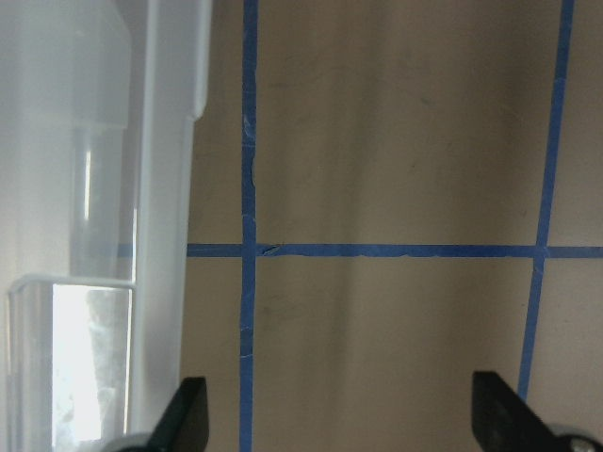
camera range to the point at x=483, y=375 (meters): 0.139
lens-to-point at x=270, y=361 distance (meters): 0.345
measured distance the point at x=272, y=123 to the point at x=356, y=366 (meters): 0.203
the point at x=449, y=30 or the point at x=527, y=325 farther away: point at x=527, y=325
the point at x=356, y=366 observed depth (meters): 0.356
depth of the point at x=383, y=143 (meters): 0.328
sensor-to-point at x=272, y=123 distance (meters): 0.315
